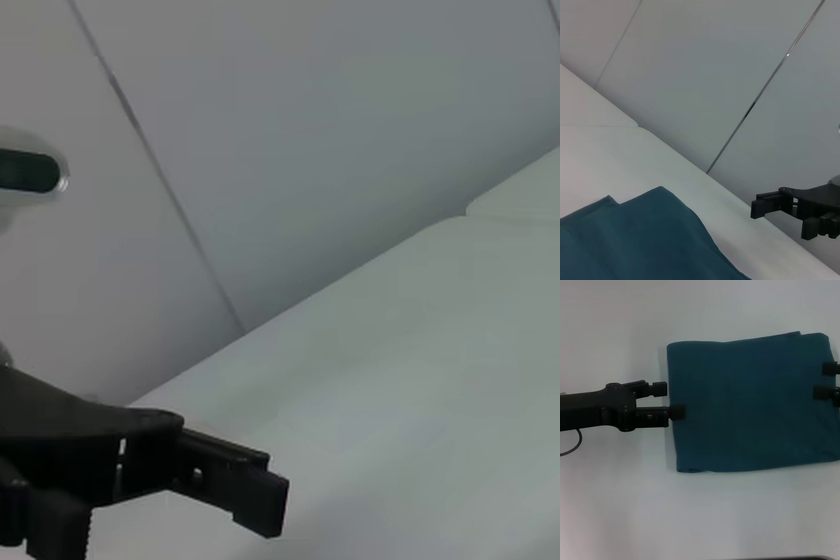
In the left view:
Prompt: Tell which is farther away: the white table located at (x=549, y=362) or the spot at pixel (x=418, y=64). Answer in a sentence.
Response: The spot at pixel (x=418, y=64) is the farther one.

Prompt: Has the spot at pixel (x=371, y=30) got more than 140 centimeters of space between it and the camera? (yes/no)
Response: No

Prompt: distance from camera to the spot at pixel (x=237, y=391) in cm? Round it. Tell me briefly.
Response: Depth: 85 centimeters.

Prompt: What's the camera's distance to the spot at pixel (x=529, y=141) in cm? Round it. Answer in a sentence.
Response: It's about 106 centimeters away.

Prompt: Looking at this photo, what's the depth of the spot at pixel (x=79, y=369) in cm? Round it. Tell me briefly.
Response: 98 centimeters from the camera.

